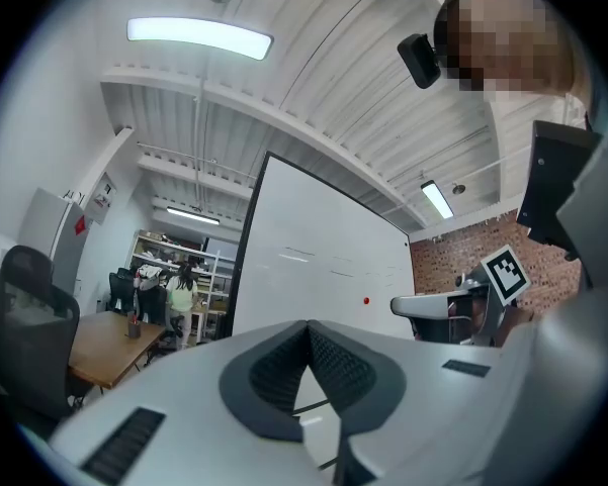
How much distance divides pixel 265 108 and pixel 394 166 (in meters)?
2.050

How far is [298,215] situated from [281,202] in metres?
0.085

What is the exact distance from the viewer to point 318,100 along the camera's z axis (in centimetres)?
134.2

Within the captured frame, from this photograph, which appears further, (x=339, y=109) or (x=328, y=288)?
(x=339, y=109)

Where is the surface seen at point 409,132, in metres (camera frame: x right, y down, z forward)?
(1.385, -1.468, 1.510)

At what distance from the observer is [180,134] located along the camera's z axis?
168.7cm

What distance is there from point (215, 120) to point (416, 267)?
16.352 ft

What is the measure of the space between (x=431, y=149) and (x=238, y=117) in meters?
2.725

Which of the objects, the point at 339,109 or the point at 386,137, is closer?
the point at 339,109

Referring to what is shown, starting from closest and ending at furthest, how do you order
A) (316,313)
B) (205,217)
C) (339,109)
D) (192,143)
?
(316,313), (339,109), (192,143), (205,217)

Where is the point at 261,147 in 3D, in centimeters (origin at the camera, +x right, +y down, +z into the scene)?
(-63.3, -142.1, 200.2)

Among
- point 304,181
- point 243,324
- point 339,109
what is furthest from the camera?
point 339,109

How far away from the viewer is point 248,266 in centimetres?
44.2

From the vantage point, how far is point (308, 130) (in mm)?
1595

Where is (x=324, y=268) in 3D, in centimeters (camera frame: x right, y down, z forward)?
(8.0, 10.1, 59.7)

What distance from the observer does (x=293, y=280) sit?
20.13 inches

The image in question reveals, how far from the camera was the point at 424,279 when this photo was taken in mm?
3104

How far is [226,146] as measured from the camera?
1.957 metres

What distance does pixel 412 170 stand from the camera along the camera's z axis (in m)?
2.091

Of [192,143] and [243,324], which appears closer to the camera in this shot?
[243,324]

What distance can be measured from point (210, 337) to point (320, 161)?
4444 mm

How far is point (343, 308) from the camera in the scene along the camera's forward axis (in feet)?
1.957

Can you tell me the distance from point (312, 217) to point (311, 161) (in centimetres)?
198.4
